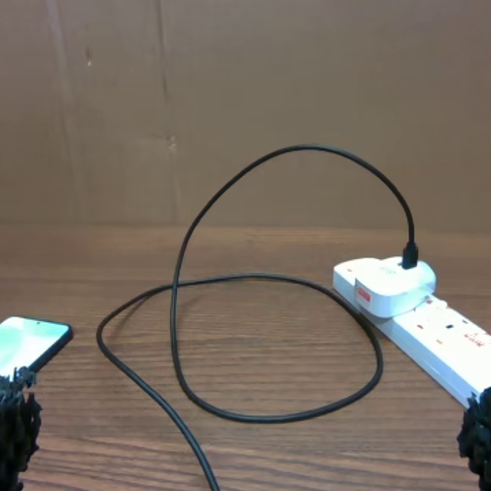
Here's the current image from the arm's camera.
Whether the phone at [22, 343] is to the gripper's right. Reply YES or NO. NO
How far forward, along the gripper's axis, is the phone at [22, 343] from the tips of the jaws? 24.8 cm
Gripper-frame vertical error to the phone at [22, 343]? down 17.2 cm
